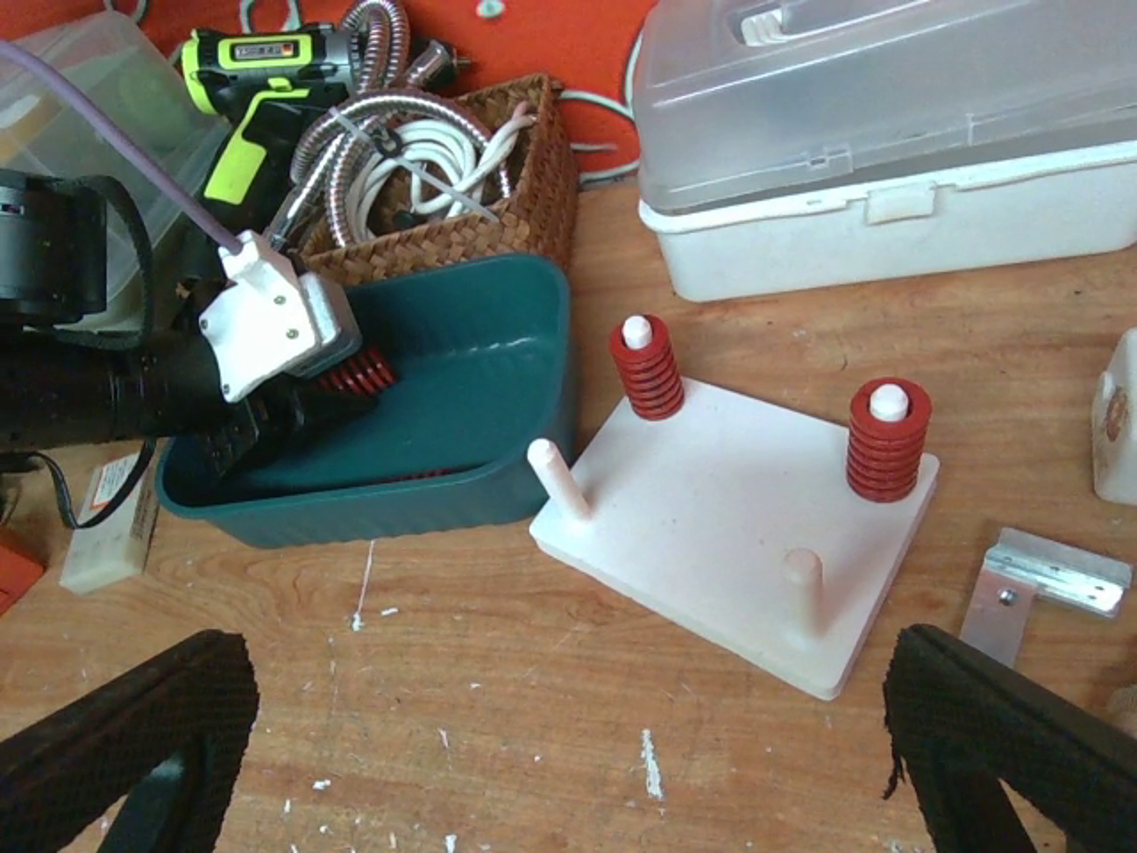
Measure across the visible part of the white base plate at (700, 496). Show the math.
True size ~ 15.8 cm
Edges: (593, 443), (890, 584)
Apparent size = sqrt((890 - 593)**2 + (584 - 443)**2) = 329 px
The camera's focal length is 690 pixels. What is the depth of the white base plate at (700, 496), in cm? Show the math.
Depth = focal length * true size / apparent size = 690 * 15.8 / 329 = 33.1 cm
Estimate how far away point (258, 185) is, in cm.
47.6
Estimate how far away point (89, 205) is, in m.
0.300
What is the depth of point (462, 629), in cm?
34.7
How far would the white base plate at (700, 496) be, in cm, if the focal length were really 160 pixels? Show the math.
Depth = focal length * true size / apparent size = 160 * 15.8 / 329 = 7.7 cm
